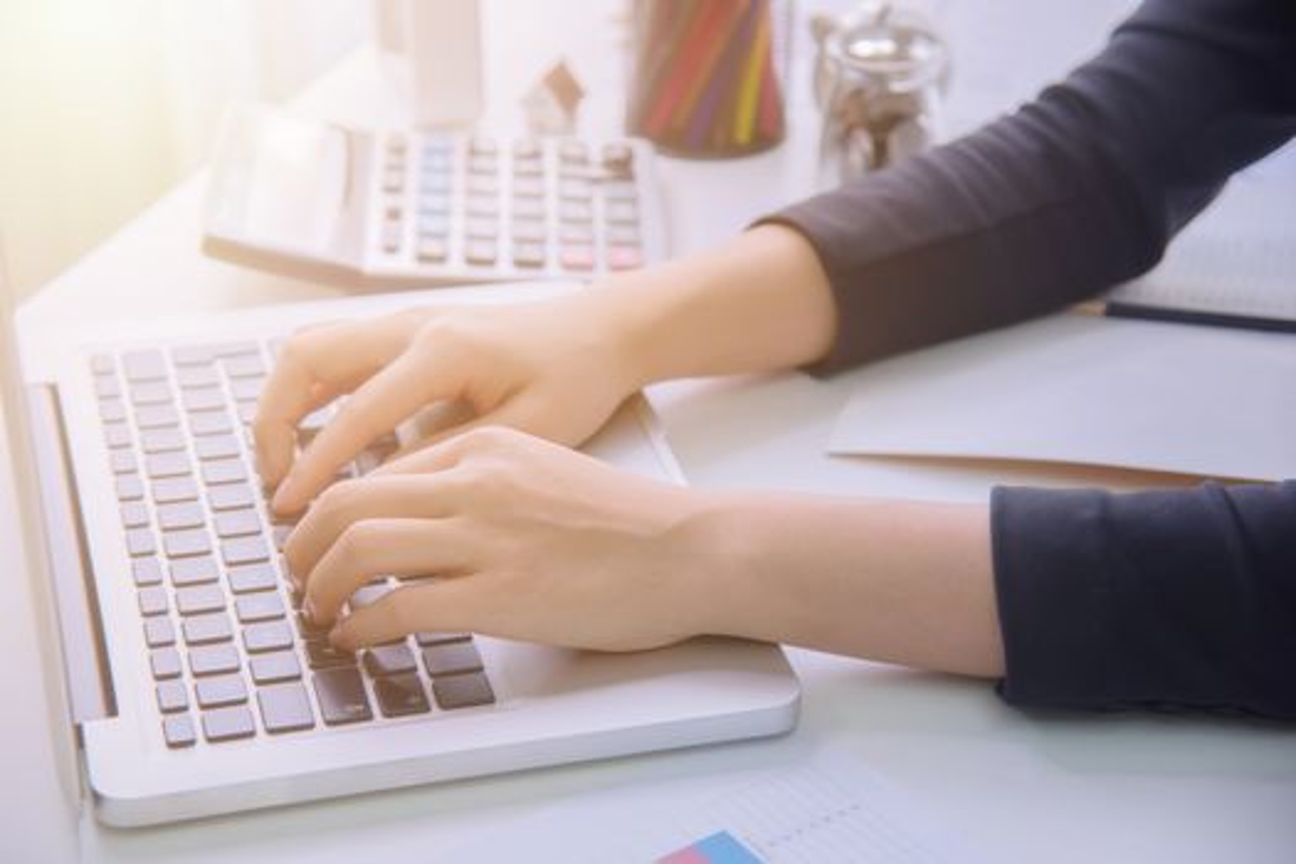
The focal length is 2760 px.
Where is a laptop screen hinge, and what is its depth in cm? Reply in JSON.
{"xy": [70, 564], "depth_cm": 105.2}
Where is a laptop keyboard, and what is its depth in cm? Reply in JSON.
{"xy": [240, 564], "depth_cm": 105.6}
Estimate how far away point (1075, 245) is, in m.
1.259
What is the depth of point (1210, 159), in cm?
128.5
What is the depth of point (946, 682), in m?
1.035
